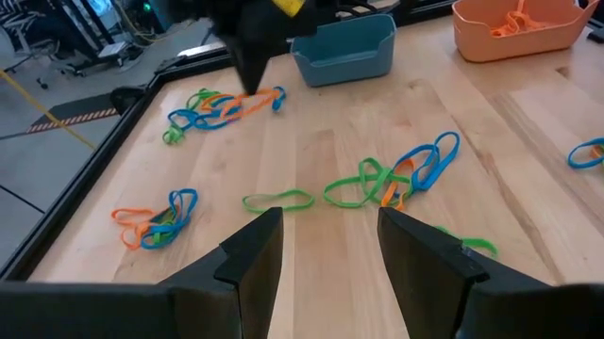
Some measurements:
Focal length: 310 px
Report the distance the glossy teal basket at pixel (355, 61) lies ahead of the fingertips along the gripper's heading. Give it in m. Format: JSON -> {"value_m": 0.37}
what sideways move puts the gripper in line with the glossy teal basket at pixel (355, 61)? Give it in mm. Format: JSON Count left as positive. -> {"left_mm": -62}
